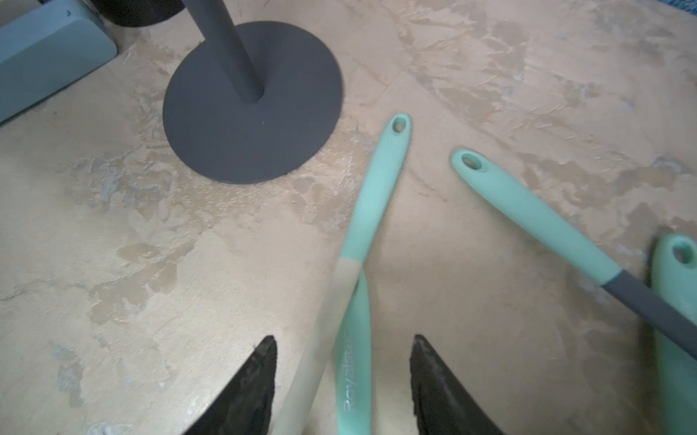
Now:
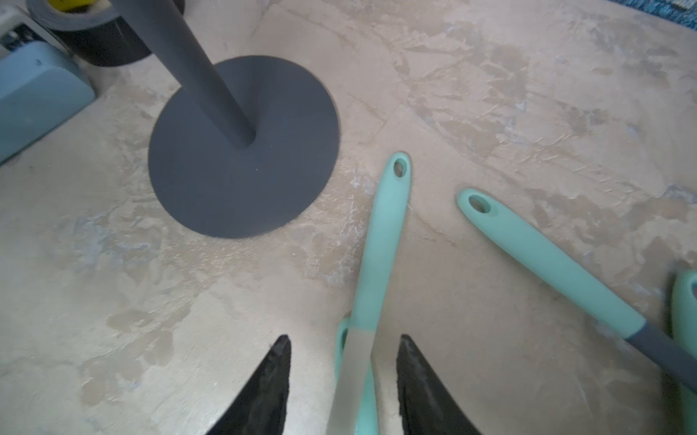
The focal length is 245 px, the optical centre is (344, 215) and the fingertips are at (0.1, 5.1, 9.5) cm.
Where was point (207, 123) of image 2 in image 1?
[219, 79]
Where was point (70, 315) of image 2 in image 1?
[84, 245]
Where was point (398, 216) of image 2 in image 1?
[394, 170]
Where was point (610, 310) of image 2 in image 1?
[594, 263]
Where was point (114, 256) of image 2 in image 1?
[127, 195]
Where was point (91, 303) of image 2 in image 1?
[103, 235]
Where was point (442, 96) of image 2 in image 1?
[443, 65]
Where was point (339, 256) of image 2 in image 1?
[335, 204]
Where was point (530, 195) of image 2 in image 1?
[522, 158]
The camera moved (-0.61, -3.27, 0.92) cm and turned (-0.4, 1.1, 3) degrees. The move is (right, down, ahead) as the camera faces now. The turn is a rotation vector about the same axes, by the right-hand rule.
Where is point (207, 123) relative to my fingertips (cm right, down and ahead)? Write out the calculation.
Same point in image 1: (219, 79)
Lens distortion: small, but non-square pixels can throw off triangulation
Estimated depth ~ 18.5 cm
Right of the camera ~ -10.4 cm
Down from the camera ~ -6.5 cm
Offset = (right, down, depth) - fingertips = (-10.4, -6.5, 18.5) - (0.1, 5.1, 9.5) = (-10.5, -11.6, 9.0) cm
Between the fingers? no
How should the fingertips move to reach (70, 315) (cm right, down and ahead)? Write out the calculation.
Same point in image 1: (84, 245)
Lens distortion: small
Corrected for the turn = (84, 245) rotated by (0.4, -1.1, -3) degrees = (76, 258)
Parallax in y = 258 - 315 = -57 px
Pixels from centre = 258 - 215 = 43 px
Depth = (focal length * move down - pixels from centre * move ahead) / parallax = (245 * (-3.27) - 43 * 0.92) / (-57) = (-801.15 - 39.56) / (-57) = -840.71 / (-57) = 14.7 cm
Right of the camera ~ -16.5 cm
Down from the camera ~ 5.7 cm
Offset = (right, down, depth) - fingertips = (-16.5, 5.7, 14.7) - (0.1, 5.1, 9.5) = (-16.6, 0.6, 5.2) cm
Between the fingers? no
